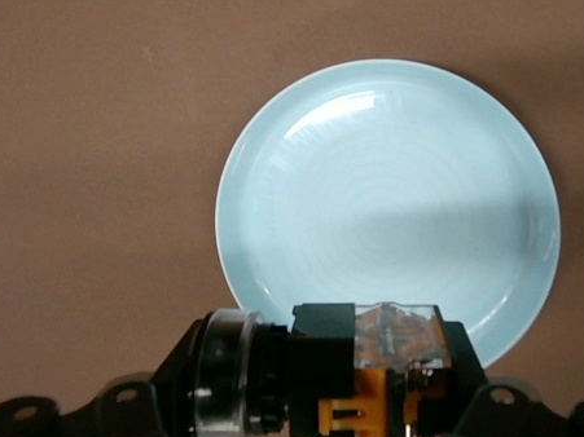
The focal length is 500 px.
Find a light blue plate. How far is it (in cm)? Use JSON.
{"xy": [382, 181], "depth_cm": 27.9}
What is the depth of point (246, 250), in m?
0.29
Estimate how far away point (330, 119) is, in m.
0.28
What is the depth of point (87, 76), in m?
0.30
